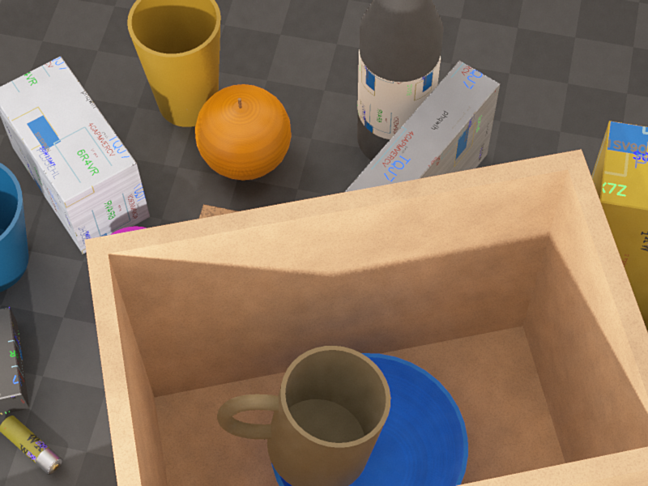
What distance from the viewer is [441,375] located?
948 mm

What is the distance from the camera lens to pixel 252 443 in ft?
3.03

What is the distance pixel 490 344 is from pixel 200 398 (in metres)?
0.22

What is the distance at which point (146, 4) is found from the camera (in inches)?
39.17

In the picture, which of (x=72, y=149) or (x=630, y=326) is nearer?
(x=630, y=326)

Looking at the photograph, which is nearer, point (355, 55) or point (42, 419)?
point (42, 419)

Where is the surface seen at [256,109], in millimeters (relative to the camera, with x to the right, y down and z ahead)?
(-51, -101, 986)

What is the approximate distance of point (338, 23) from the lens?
3.641 ft

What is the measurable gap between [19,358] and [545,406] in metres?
0.38

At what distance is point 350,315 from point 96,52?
1.187 feet

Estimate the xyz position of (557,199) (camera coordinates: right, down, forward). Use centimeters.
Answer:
(14.5, -2.7, 80.7)

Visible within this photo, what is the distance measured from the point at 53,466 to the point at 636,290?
1.369ft

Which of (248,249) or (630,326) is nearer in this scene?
(630,326)

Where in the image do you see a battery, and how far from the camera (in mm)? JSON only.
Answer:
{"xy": [31, 445], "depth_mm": 914}

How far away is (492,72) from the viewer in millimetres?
1084

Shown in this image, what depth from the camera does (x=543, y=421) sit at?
0.93 metres

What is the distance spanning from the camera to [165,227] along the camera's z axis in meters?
0.76

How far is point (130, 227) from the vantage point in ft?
3.20

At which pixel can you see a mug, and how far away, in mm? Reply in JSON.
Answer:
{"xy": [323, 409], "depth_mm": 889}
